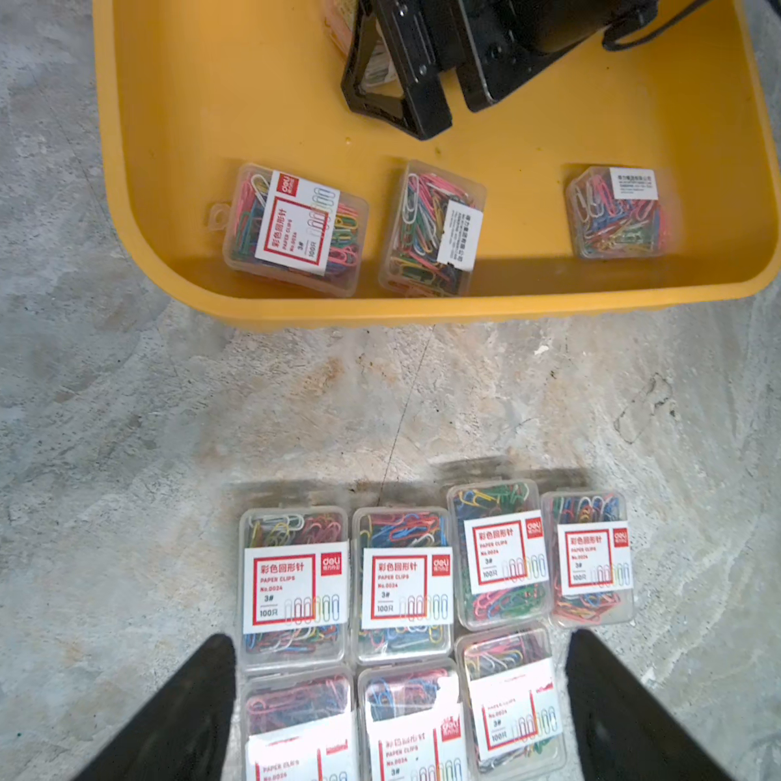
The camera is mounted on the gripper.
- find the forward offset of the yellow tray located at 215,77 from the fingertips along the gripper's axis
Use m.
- Roughly 0.245m.
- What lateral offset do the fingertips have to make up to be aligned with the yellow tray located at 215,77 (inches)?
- 4.2in left or so.
